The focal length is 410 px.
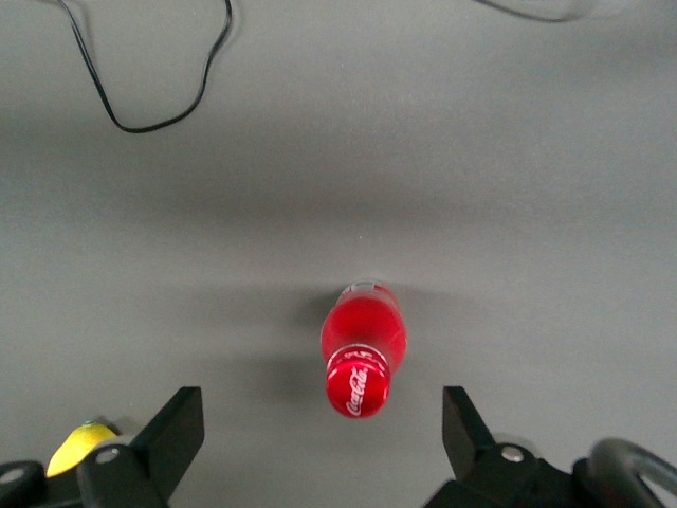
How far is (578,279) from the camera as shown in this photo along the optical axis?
0.34 metres

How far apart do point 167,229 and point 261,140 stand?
0.373 feet

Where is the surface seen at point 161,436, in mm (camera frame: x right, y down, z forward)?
(-49, 49, 110)

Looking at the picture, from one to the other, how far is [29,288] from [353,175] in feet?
1.02

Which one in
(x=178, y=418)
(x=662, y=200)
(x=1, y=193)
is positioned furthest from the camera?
(x=1, y=193)

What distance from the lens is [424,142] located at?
0.34 metres

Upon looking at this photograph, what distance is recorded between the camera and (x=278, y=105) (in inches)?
13.61

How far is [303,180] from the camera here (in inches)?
13.68

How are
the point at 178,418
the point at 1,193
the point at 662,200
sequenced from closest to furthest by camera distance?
1. the point at 178,418
2. the point at 662,200
3. the point at 1,193

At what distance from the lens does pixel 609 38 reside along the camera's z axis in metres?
0.33

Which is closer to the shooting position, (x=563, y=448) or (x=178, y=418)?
(x=178, y=418)

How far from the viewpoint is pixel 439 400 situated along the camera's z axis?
349 mm

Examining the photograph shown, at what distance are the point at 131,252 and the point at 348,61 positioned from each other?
251 millimetres

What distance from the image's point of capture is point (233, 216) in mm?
352

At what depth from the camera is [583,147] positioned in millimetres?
332

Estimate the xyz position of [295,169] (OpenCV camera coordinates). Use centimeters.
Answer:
(-4.1, -7.2, 34.7)

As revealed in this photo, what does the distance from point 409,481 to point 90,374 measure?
302 mm

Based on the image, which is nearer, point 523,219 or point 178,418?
point 178,418

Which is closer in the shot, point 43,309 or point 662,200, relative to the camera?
point 662,200

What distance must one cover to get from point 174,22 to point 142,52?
0.124ft

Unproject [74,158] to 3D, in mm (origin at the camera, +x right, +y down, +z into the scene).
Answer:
(-239, -86, 359)

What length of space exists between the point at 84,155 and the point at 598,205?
443 millimetres

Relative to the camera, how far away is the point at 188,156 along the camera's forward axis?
352 millimetres
